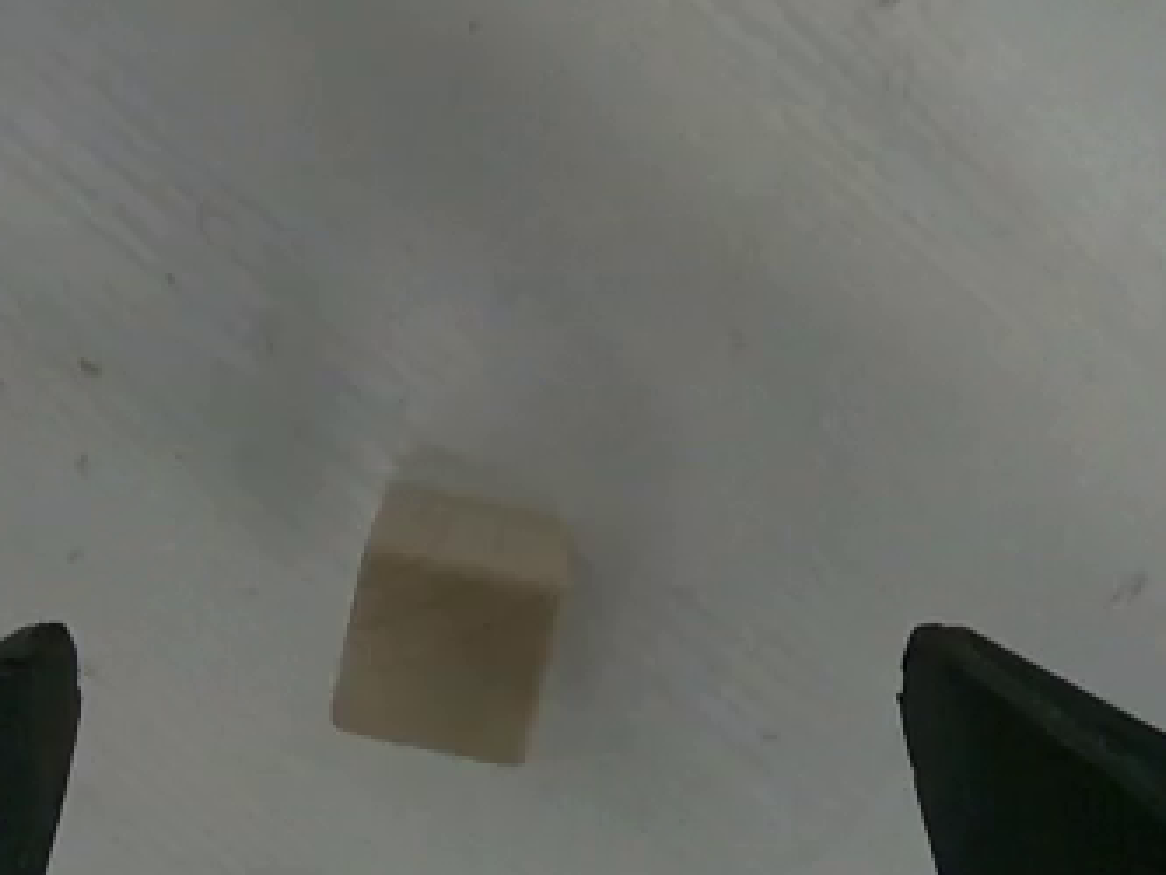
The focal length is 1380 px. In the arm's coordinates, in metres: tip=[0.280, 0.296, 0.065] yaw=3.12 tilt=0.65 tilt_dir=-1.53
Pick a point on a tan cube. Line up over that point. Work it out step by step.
Tan cube: pixel (463, 579)
Where the gripper would land: (528, 474)
Offset right in the image: about -0.008 m
Offset up in the image: about -0.010 m
Image right, in the arm's axes = (cos(yaw), sin(yaw)) = (cos(3.12), sin(3.12)) = (-1.000, 0.022)
Image up, in the arm's axes = (-sin(yaw), cos(yaw)) = (-0.022, -1.000)
Move = offset right * image right + offset up * image up = -0.008 * (-1.000, 0.022) + (-0.010) * (-0.022, -1.000) = (0.008, 0.010) m
Goal = tip + move = (0.280, 0.296) + (0.008, 0.010) = (0.288, 0.306) m
Length of the move = sqrt(0.008^2 + 0.010^2) = 0.013 m
Lined up to begin with (within 0.02 m)? 0.013 < 0.02, so yes
